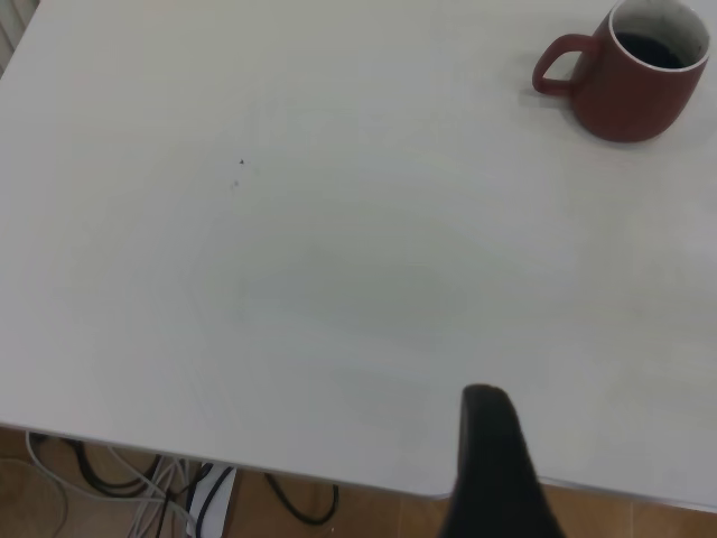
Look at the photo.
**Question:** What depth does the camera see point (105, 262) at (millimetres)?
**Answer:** 519 mm, roughly.

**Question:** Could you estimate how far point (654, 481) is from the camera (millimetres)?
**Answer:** The depth is 469 mm.

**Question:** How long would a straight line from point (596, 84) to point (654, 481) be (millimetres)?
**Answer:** Looks like 301 mm.

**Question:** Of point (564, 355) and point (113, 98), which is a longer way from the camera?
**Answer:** Point (113, 98) is deeper.

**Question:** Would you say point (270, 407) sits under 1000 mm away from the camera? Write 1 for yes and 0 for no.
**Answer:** 1

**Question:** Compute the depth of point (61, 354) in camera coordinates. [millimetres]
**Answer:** Somewhere near 489 mm.

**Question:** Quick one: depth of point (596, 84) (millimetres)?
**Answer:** I'd say 546 mm.

